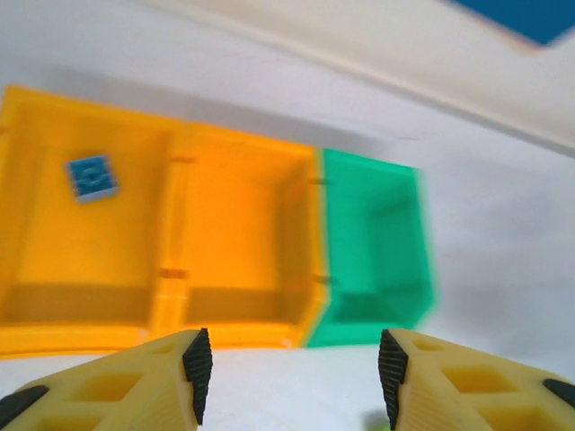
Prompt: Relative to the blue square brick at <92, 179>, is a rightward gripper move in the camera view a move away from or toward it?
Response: away from

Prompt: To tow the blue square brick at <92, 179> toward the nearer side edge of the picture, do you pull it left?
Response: yes

